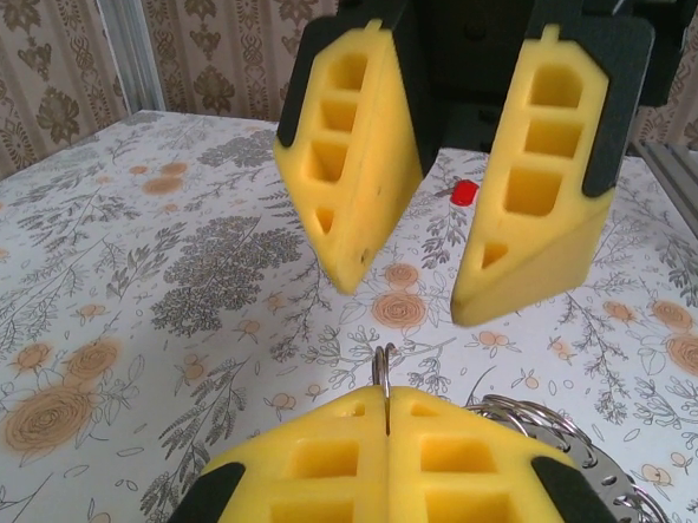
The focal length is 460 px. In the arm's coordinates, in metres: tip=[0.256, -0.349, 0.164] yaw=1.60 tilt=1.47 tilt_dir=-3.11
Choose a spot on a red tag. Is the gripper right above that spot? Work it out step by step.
Red tag: at (464, 191)
Where the gripper would land: below the image
Offset right in the image ≈ 0.087 m
Offset up in the image ≈ 0.376 m
Image right, in the arm's axes = (cos(yaw), sin(yaw)) = (cos(1.60), sin(1.60)) = (-0.029, 1.000)
Image up, in the arm's axes = (-sin(yaw), cos(yaw)) = (-1.000, -0.029)
Move = offset right × image right + offset up × image up = 0.087 × (-0.029, 1.000) + 0.376 × (-1.000, -0.029) = (-0.379, 0.076) m
Goal = tip + move = (0.256, -0.349) + (-0.379, 0.076) = (-0.123, -0.273) m
Distance to move = √((-0.379)² + 0.076²) = 0.387 m
Lined up (within 0.02 m)? 0.387 ≥ 0.02, so no
